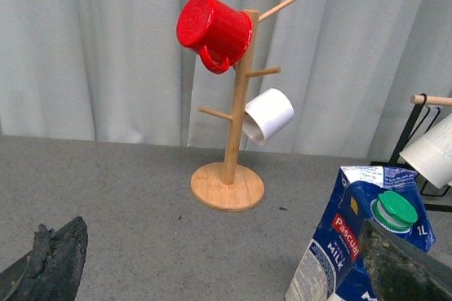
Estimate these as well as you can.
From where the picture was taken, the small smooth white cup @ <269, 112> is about 49.5 cm away.
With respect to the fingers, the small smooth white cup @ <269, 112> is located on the right.
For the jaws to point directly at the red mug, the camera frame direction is up.
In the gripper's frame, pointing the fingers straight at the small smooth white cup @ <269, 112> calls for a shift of 11.1 cm to the right and 10.5 cm down.
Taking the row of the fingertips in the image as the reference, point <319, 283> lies below it.
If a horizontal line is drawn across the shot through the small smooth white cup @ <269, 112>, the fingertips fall below it.
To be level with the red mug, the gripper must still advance 32.7 cm.
